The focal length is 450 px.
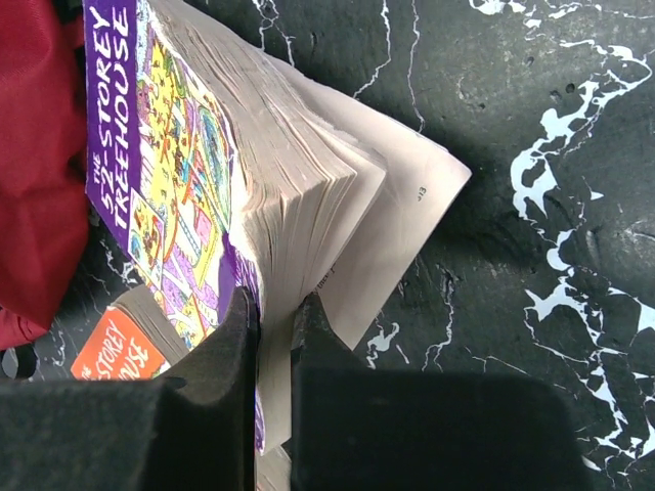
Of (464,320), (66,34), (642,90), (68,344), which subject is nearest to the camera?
(642,90)

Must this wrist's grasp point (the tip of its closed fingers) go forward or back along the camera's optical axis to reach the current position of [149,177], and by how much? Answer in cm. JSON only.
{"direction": "forward", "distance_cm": 4.9}

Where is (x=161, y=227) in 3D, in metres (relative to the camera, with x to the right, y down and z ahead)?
(-0.076, -0.008, 0.199)

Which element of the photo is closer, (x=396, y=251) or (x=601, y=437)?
(x=396, y=251)

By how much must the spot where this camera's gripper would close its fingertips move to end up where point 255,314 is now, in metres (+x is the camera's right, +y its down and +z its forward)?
(-0.005, 0.000, -0.027)

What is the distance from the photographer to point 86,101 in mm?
241

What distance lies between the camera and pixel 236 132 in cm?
13.4

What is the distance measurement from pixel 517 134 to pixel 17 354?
0.489 m

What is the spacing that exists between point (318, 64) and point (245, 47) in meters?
0.047

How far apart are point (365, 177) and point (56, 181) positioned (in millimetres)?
213

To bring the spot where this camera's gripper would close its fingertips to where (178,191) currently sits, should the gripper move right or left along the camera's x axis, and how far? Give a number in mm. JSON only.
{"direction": "left", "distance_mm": 46}

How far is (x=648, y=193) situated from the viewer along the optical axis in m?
0.162

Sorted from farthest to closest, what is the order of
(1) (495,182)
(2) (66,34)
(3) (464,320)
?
1. (2) (66,34)
2. (3) (464,320)
3. (1) (495,182)

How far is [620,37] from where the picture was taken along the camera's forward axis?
153mm

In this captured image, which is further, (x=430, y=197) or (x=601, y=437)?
(x=601, y=437)

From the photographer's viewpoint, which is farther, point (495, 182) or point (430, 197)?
point (495, 182)

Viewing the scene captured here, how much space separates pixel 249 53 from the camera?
0.539ft

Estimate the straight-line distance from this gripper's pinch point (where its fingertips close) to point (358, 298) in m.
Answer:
0.032

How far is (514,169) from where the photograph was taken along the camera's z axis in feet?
0.590

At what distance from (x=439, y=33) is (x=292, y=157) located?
0.092 metres

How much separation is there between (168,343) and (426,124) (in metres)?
0.206

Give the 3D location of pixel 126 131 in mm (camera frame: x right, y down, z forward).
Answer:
(-97, -55, 208)

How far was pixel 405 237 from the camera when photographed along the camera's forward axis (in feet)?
0.539

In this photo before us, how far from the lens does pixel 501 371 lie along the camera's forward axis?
20.7cm

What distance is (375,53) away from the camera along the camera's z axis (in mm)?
191

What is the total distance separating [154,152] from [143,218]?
38 mm

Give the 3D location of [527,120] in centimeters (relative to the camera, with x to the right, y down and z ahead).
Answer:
(7.6, -4.8, 17.3)
